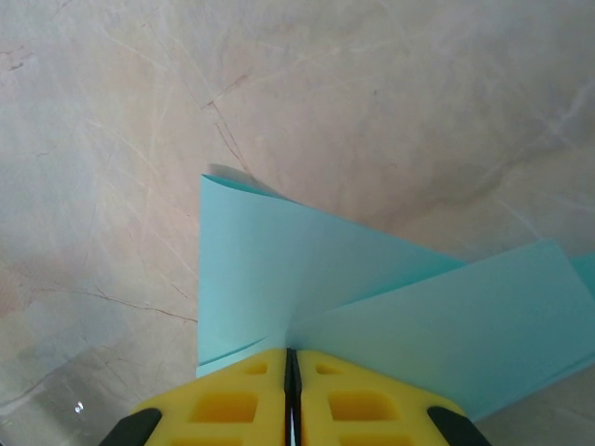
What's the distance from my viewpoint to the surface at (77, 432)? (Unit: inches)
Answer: approx. 8.4 inches
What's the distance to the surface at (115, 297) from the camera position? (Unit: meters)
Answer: approx. 0.131 meters
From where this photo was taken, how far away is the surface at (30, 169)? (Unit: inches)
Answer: approx. 5.2 inches
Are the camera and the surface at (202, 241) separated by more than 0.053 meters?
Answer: yes
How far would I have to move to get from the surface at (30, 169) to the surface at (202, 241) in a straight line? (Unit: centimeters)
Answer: approx. 8.4 centimeters
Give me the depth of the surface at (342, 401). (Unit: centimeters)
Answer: approx. 7.0 centimeters
